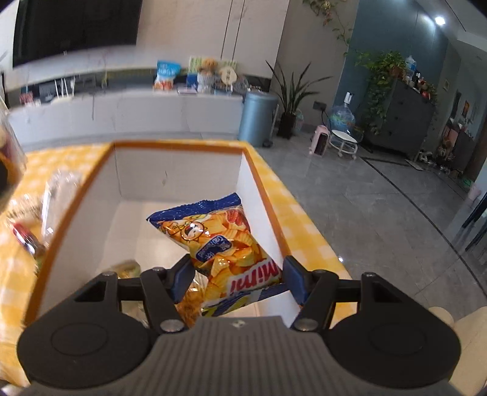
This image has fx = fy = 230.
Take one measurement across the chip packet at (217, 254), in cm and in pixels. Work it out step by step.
Physical span ≈ 6.9 cm
Opposite edges: (193, 203), (243, 306)
Apparent span = sqrt((243 - 193)^2 + (306 - 203)^2) = 114 px
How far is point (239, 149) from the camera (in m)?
0.36
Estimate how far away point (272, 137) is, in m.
1.98
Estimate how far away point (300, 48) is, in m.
1.75
